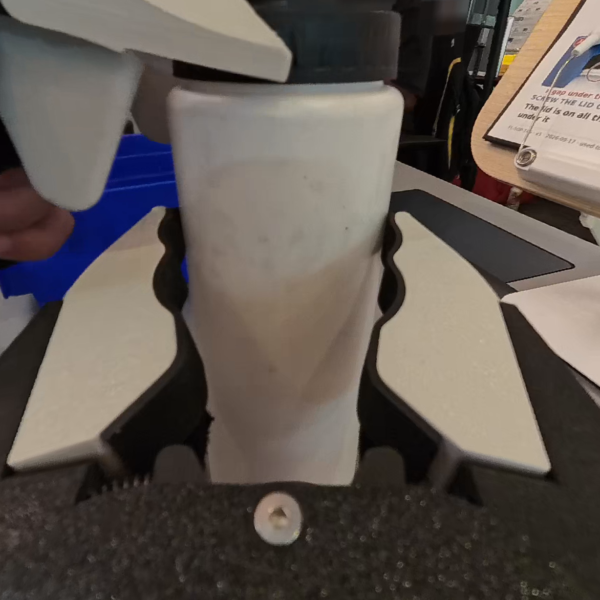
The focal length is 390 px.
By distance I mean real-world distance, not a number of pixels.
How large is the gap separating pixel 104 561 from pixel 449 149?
59.96 inches

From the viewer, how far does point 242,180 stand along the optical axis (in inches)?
3.83

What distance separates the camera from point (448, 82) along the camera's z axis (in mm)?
1240

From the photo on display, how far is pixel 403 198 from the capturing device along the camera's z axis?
0.561 metres

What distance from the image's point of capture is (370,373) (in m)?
0.075

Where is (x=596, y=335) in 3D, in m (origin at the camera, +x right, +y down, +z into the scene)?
(0.219, 0.023, 0.309)

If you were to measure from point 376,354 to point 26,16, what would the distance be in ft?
0.303

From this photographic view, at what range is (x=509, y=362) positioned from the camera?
3.11 inches

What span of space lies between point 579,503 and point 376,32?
0.096 metres

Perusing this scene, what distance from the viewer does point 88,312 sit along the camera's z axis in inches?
3.29

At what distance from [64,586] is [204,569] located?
1.5cm

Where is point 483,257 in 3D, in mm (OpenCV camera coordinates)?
(191, -49, 417)

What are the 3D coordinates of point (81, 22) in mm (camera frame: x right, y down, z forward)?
(-42, -53, 66)

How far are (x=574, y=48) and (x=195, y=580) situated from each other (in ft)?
1.118

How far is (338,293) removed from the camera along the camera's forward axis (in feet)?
0.393

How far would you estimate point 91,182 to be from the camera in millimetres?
91

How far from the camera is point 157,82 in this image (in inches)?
5.62
